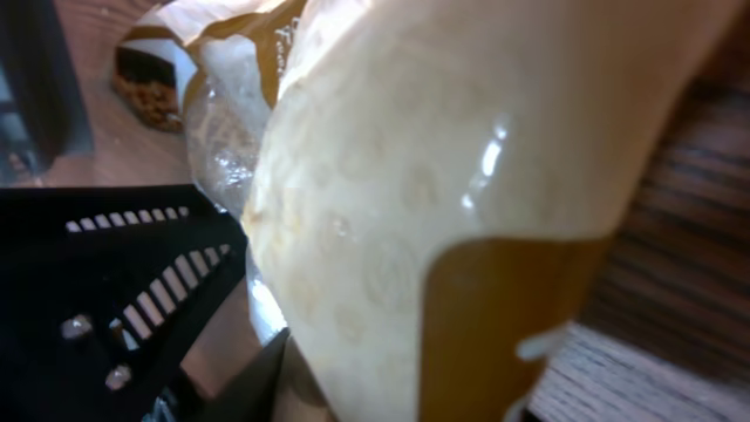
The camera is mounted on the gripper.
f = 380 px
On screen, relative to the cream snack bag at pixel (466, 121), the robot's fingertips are lower.
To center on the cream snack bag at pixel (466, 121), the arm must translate right.
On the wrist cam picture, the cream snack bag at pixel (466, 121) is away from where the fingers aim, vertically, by 2.3 in up.
